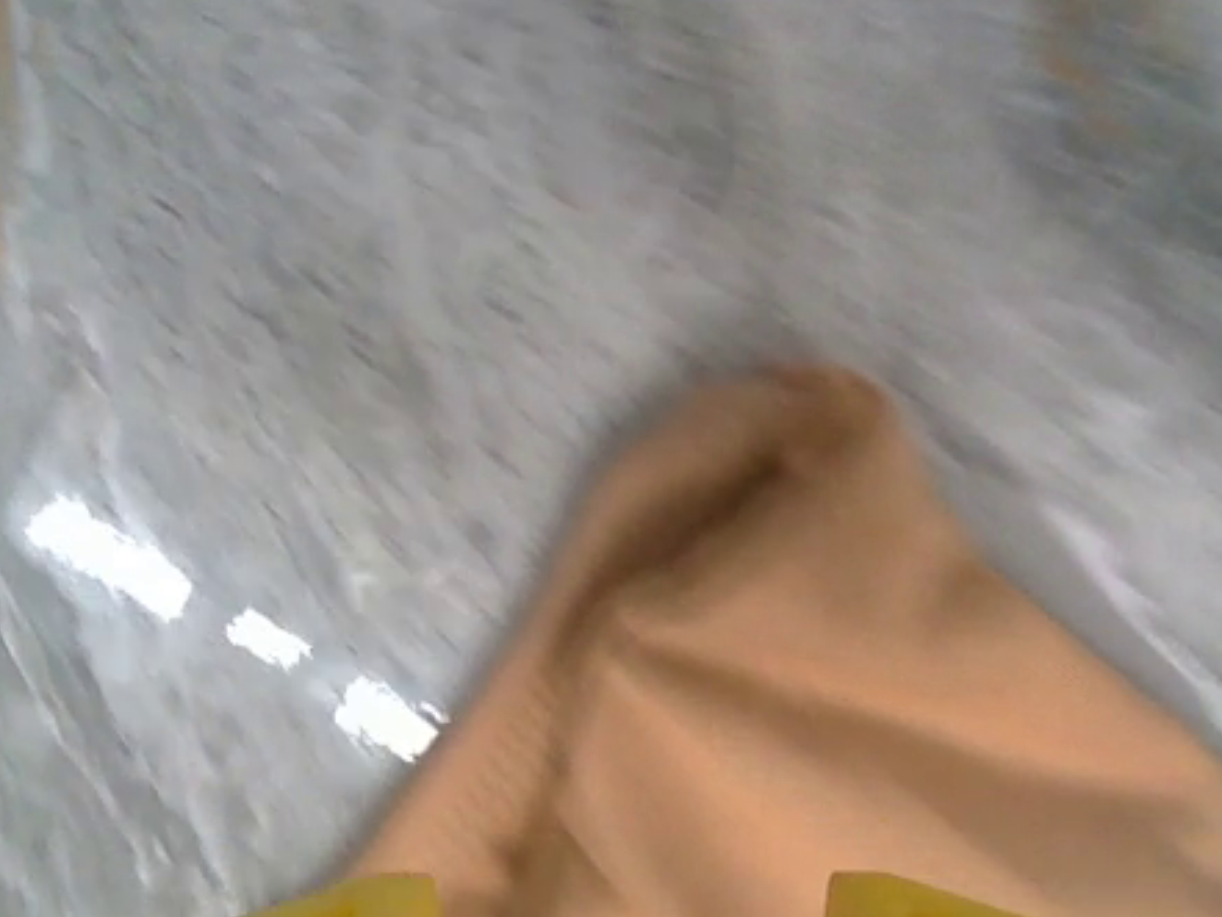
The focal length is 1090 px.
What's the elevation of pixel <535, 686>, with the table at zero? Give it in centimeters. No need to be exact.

0

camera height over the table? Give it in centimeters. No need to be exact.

12

